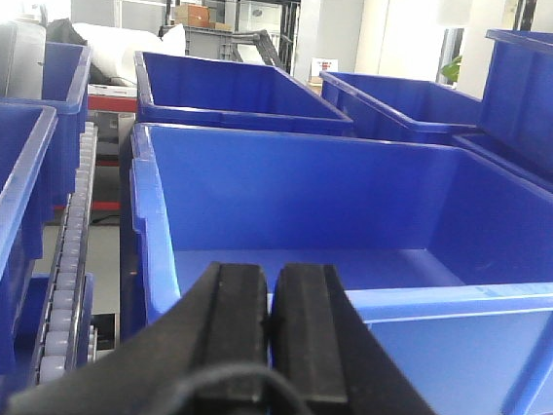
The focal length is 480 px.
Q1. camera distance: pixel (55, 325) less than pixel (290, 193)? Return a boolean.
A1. True

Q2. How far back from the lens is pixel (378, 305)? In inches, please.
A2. Approximately 12.5 inches

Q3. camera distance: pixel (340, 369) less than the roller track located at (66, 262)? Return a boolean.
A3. True

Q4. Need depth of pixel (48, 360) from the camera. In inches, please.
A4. Approximately 18.4 inches

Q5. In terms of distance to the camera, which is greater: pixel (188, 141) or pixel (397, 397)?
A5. Pixel (188, 141)

